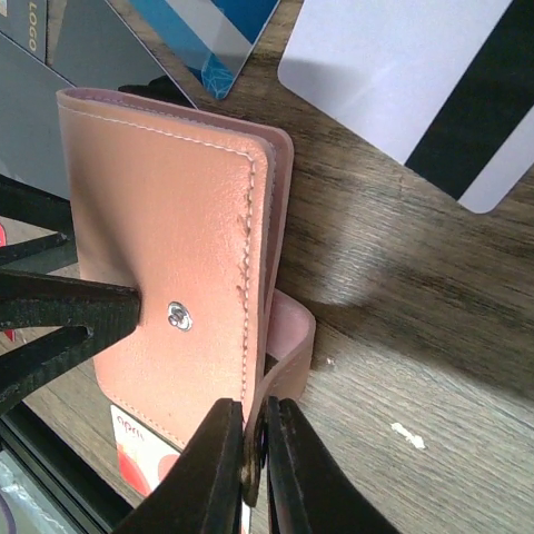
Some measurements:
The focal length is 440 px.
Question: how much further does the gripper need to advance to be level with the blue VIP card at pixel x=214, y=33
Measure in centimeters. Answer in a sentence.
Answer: Along the gripper's pointing direction, the blue VIP card at pixel x=214, y=33 lies ahead of the fingertips by 4.5 centimeters.

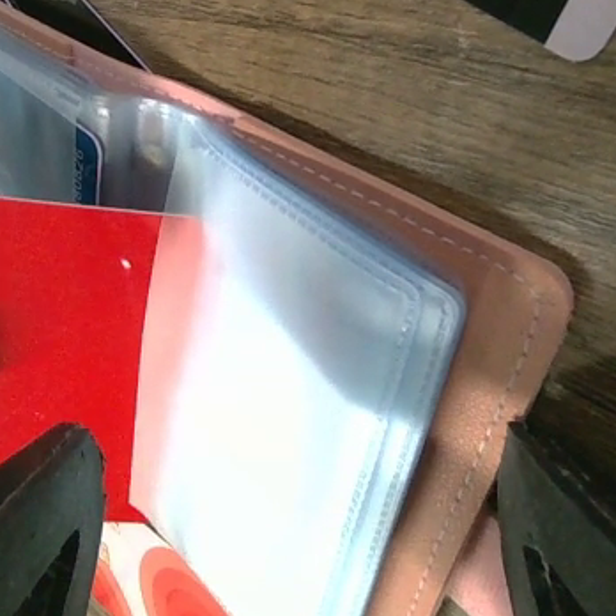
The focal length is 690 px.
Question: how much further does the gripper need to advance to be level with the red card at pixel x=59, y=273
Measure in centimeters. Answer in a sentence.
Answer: Along the gripper's pointing direction, the red card at pixel x=59, y=273 lies ahead of the fingertips by 3.6 centimeters.

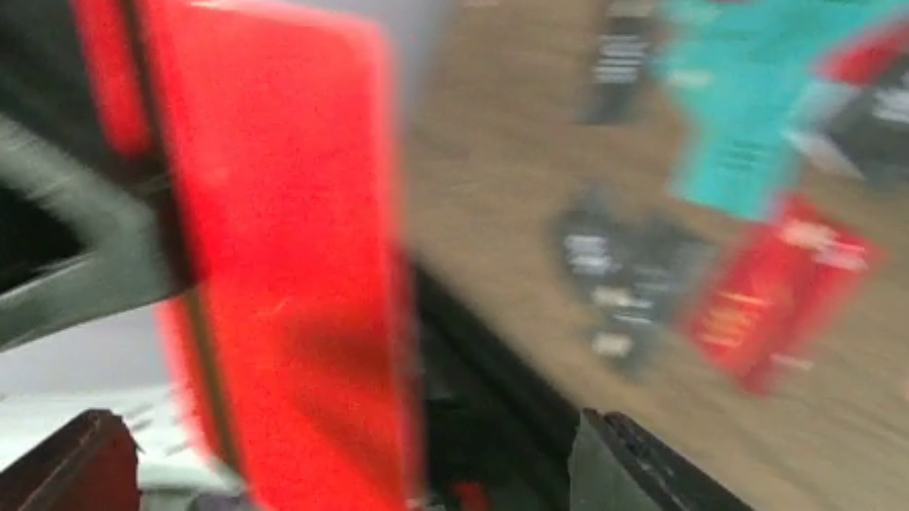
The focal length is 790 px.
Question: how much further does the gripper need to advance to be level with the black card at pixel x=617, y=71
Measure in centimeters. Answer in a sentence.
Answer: Along the gripper's pointing direction, the black card at pixel x=617, y=71 lies ahead of the fingertips by 38.7 centimeters.

